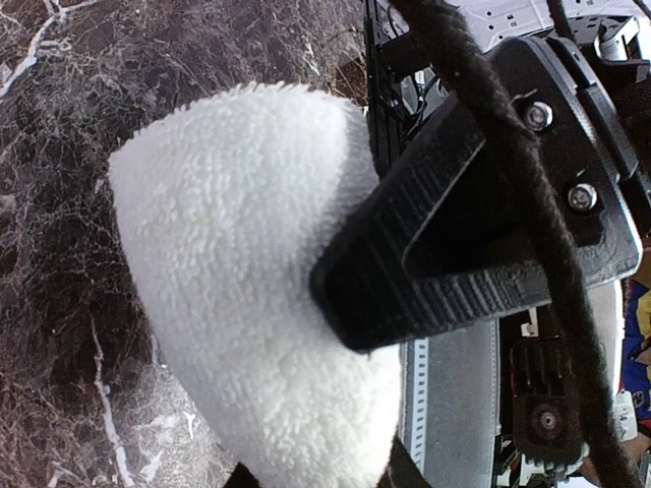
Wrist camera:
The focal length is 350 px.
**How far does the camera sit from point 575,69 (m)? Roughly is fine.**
0.07 m.

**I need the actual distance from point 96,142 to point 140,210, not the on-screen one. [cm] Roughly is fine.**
15 cm.

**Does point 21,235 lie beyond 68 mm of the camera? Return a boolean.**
True

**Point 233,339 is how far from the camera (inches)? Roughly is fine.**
2 in.

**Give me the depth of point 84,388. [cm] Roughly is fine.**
14 cm.

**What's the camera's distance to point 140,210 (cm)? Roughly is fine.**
6 cm.

